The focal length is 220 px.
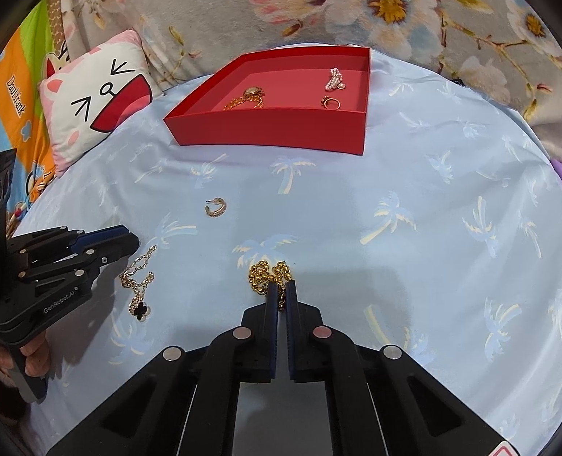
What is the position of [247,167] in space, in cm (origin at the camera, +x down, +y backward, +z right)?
(-5.8, -21.1, -3.3)

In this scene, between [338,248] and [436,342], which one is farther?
[338,248]

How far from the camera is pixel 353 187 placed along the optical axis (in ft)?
0.58

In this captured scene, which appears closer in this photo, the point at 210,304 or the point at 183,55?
the point at 210,304

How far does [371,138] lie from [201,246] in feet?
0.66

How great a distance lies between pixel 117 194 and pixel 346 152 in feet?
0.90

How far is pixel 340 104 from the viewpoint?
253 millimetres

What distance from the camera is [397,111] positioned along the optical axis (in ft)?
0.78

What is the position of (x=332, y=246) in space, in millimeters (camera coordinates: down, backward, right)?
(12, -144, 34)

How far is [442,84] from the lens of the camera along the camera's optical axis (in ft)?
0.76

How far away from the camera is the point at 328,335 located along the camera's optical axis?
0.07 m

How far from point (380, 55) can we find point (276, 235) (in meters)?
0.38

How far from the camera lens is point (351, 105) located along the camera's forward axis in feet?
0.81

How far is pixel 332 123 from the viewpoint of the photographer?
0.590ft

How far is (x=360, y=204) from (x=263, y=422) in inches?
6.26

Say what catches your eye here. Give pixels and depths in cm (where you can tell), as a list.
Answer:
- clover-pendant necklace (135, 286)
- red tray (274, 129): 20.7 cm
- bunched gold chain (266, 275)
- cartoon-face pillow (96, 95)

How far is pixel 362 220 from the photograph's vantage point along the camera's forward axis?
154mm

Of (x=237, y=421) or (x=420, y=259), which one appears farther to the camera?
(x=420, y=259)
